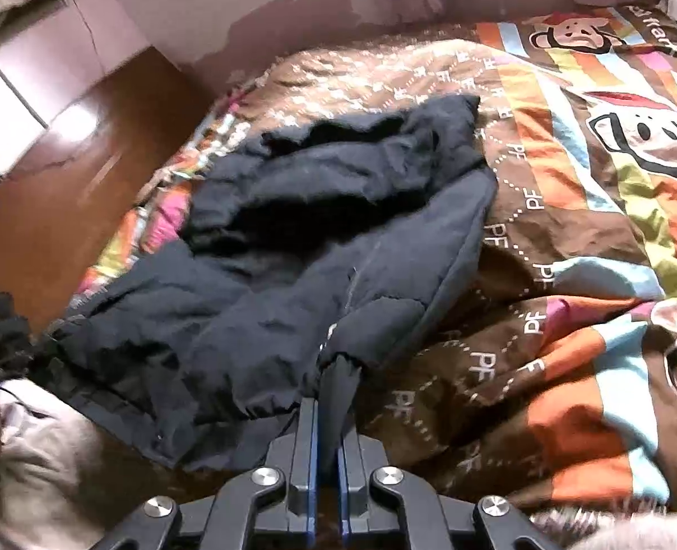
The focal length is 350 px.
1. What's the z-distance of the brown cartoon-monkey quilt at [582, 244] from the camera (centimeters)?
~31.7 cm
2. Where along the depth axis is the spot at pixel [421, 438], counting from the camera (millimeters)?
~282 mm
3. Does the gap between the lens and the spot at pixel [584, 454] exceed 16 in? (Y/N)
N
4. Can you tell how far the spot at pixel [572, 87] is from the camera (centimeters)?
~52.8 cm
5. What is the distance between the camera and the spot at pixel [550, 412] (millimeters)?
~223 mm
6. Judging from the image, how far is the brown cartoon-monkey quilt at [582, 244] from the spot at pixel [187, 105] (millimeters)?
~1605 mm
